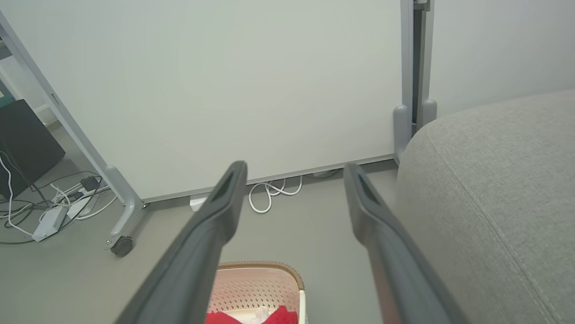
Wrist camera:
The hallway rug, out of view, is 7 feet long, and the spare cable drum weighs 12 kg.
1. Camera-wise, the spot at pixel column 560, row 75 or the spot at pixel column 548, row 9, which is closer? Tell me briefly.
Closer: the spot at pixel column 548, row 9
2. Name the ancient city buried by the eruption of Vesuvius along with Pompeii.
Herculaneum
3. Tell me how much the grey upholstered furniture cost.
Can't tell from the photo
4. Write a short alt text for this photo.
A gripper's two open fingers reach over a grey floor, with a basket below, a white board on wheels behind and grey upholstery on the right.
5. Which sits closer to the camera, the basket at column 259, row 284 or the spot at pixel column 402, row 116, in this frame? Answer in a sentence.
The closer one is the basket at column 259, row 284.
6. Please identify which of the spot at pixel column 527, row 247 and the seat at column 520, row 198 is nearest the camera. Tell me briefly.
the spot at pixel column 527, row 247
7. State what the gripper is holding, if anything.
Nothing
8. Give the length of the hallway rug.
The hallway rug is 7 feet long.
